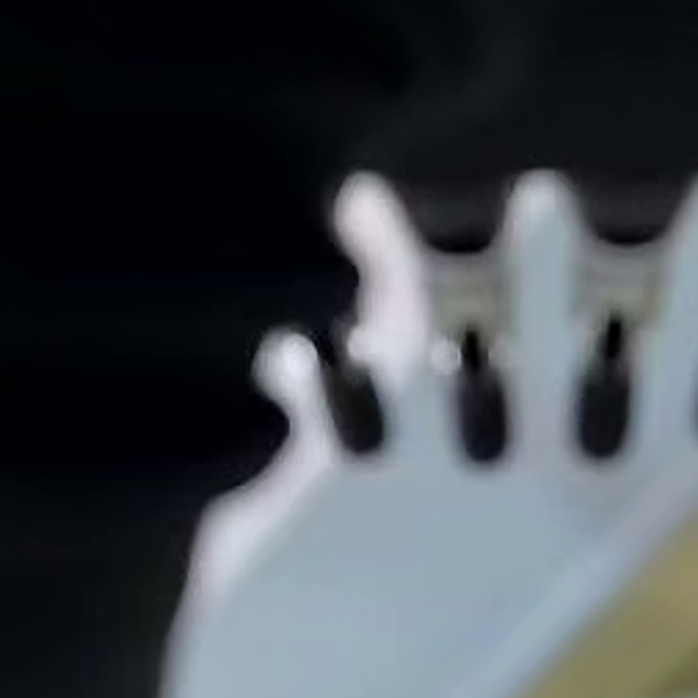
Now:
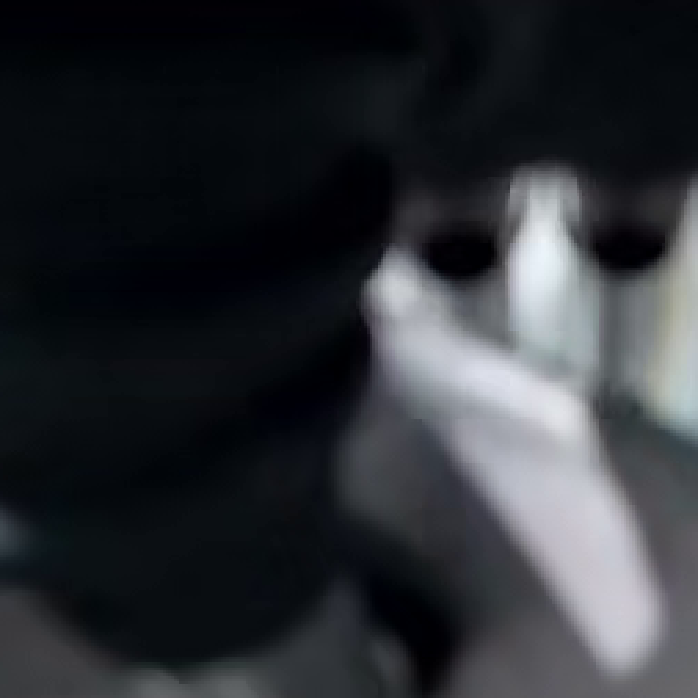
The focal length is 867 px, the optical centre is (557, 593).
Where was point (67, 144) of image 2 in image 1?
on the gripper
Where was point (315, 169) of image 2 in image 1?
on the gripper
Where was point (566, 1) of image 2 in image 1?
on the gripper
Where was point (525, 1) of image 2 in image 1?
on the gripper
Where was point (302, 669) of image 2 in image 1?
on the gripper
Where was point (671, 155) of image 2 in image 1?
on the gripper
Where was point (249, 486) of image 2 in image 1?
on the gripper
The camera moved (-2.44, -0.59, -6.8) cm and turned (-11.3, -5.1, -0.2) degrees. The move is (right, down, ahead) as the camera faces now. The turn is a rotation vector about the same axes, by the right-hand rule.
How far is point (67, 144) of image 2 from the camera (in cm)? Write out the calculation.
Same point in image 1: it moves with the camera, so can't triangulate
Depth ≈ 5.0 cm
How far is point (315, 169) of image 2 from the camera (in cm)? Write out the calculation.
Same point in image 1: it moves with the camera, so can't triangulate
Depth ≈ 5.9 cm
